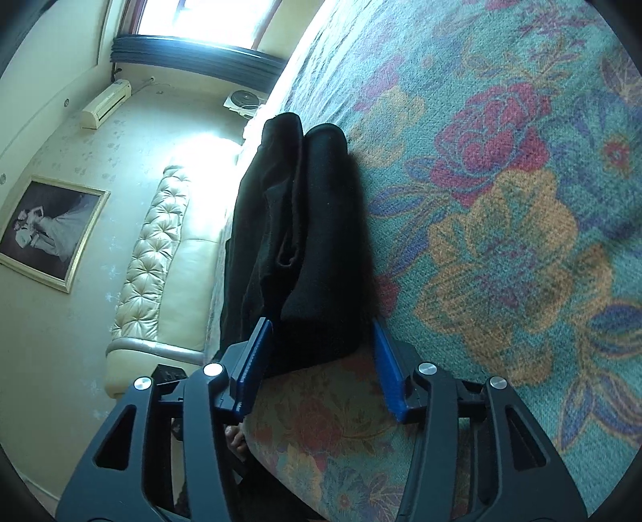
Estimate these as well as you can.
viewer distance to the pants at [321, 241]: 0.13 m
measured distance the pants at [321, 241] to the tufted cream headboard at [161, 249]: 1.46 m
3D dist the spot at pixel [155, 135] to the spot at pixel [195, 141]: 0.65 m
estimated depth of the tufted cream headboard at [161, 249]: 1.24 m
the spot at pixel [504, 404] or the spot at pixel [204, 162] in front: the spot at pixel [504, 404]
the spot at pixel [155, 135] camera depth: 1.83 m
